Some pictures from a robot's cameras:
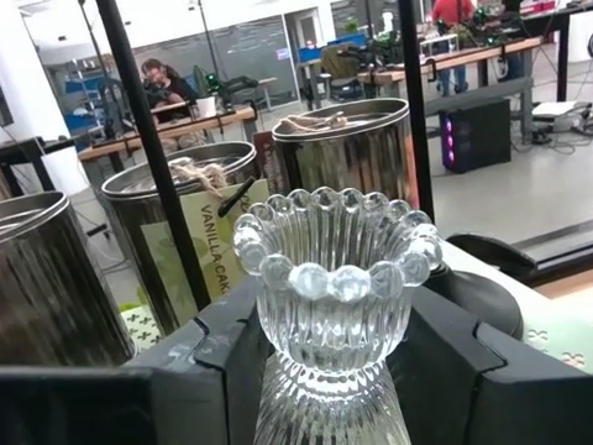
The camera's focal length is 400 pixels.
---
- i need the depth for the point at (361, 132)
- 0.2 meters.
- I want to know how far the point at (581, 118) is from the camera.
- 3.3 meters.
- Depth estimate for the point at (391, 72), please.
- 2.8 meters.
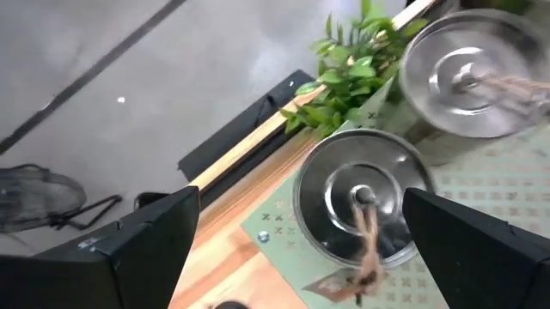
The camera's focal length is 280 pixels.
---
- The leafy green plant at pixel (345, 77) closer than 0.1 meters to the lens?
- No.
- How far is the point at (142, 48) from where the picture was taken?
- 1.5 meters.
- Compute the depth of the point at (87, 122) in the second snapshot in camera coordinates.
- 1.5 meters.
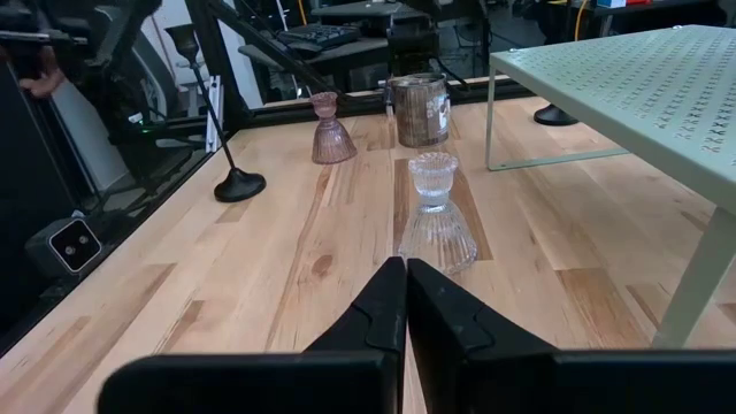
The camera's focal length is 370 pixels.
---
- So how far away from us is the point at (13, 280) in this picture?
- 0.4 meters.
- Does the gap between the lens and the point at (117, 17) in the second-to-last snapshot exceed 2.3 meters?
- No.
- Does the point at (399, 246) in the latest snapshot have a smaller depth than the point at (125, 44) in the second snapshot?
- Yes.
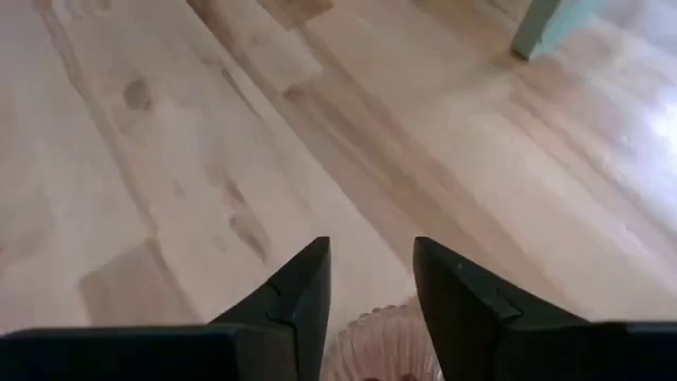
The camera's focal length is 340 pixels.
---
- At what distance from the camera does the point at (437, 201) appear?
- 0.2 meters.
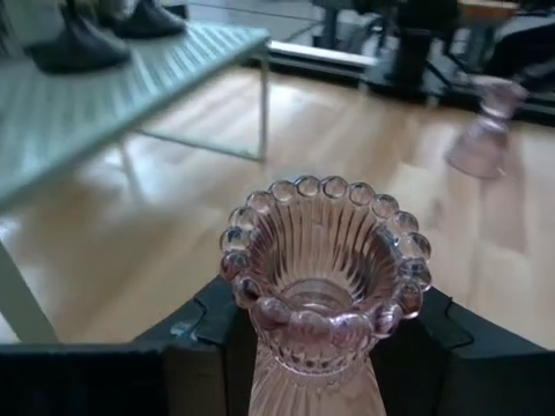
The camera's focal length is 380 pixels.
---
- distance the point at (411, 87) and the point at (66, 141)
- 0.5 meters.
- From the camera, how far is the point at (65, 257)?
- 0.3 meters.
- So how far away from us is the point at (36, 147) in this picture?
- 0.2 meters.
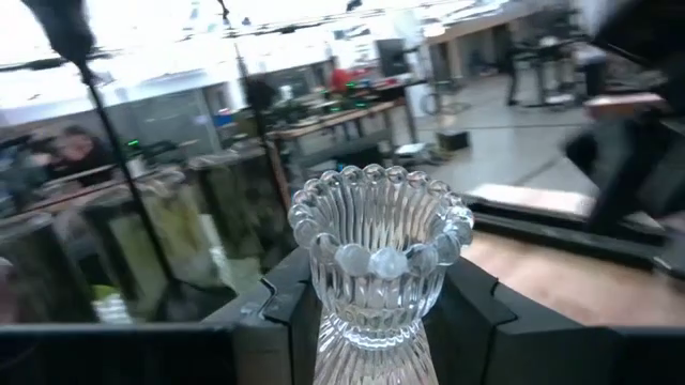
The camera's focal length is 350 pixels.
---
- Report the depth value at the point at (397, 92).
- 3.8 meters.
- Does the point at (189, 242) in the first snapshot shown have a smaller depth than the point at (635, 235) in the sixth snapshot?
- Yes.
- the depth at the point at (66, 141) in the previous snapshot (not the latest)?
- 0.2 meters.
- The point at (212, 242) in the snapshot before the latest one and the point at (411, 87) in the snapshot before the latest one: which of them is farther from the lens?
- The point at (411, 87) in the snapshot before the latest one.
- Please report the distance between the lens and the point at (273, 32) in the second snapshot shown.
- 1.4 meters.
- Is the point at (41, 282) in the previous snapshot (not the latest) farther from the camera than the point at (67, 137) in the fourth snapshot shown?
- Yes.
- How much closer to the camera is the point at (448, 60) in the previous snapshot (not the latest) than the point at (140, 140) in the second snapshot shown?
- 0.7 meters.
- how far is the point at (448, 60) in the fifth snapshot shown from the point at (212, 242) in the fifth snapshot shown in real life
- 0.5 meters.
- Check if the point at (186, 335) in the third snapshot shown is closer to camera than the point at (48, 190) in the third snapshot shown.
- Yes.
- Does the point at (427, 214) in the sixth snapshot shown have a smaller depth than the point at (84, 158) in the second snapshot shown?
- Yes.
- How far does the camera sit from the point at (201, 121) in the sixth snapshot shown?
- 4.2 meters.
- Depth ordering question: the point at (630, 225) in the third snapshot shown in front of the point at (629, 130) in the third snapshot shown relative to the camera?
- No.
